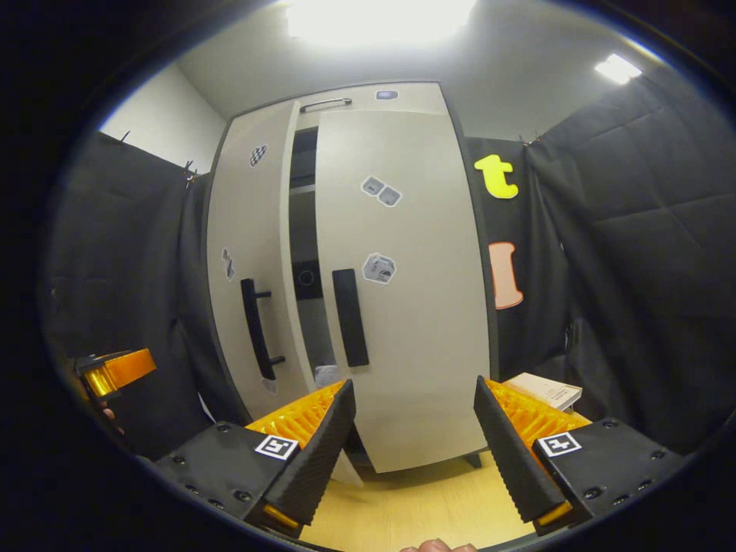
- depth to the flat pale box at (547, 389): 0.540 m
- Distance (the flat pale box at (547, 389), the point at (458, 297)): 0.590 m
- estimated depth of the point at (493, 171): 0.973 m
- the point at (458, 297) vs the point at (483, 149) farther: the point at (483, 149)
- closer to camera (the point at (486, 163) vs the point at (493, 369)): the point at (493, 369)
- the point at (534, 228) z-depth: 0.942 m
- the point at (493, 171) to the point at (493, 369) dist: 1.062 m
- estimated depth of the point at (479, 142): 1.002 m
